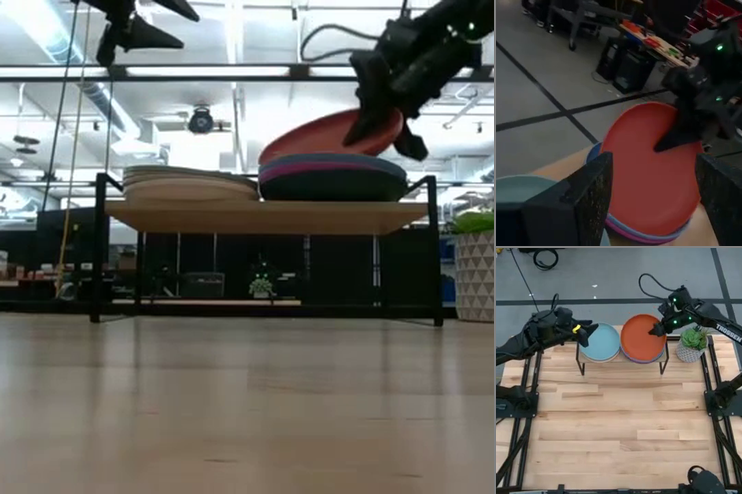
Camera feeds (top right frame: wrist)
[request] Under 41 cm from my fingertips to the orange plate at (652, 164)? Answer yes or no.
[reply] yes
